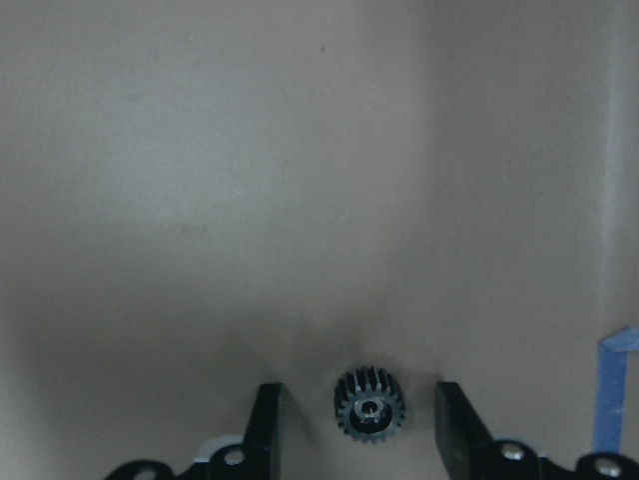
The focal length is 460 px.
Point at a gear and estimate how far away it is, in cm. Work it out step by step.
Pixel: (369, 402)
Endpoints: (358, 369), (378, 439)
Span in pixels = √((378 − 358)² + (439 − 369)²) = 73 px
Real span ≈ 2.3 cm
Distance from the camera = focal length × real span / span in pixels = 460 × 2.3 / 73 = 14.5 cm
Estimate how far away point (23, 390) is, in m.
0.150
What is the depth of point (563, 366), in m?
0.153
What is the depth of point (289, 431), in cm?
15.7
